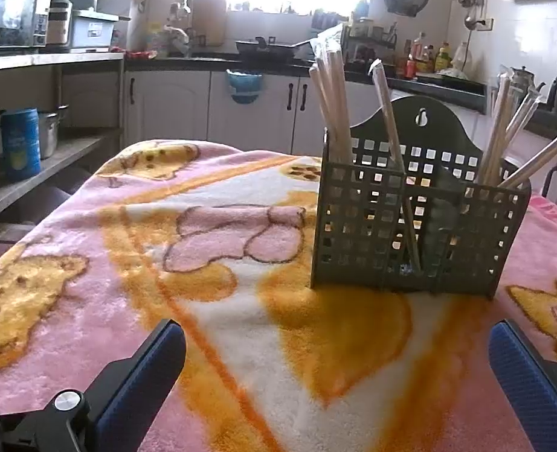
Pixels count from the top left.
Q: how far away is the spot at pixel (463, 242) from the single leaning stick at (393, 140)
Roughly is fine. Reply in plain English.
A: They're about 108 mm apart.
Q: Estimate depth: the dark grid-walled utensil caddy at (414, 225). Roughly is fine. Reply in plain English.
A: Somewhere near 298 mm.
